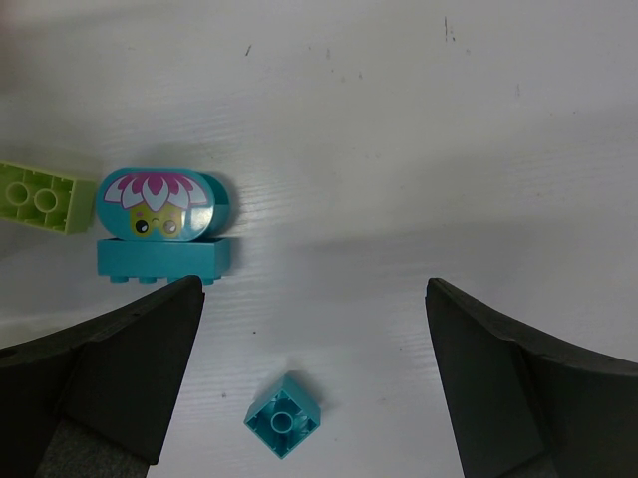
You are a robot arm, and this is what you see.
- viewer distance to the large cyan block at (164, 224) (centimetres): 20.4
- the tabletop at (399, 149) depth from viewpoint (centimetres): 23.1
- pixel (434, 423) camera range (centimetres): 24.5
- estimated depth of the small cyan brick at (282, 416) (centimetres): 23.0
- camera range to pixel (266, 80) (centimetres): 22.8
